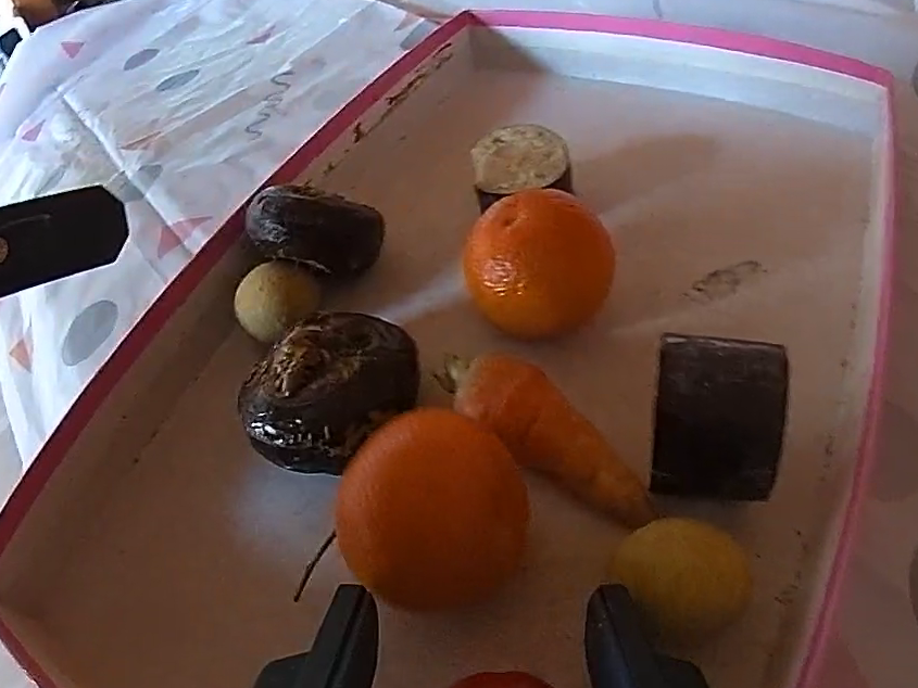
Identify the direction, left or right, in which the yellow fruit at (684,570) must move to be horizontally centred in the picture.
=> left
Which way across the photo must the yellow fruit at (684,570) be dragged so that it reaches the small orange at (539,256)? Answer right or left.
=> left
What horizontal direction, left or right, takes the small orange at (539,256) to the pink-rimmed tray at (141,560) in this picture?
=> left
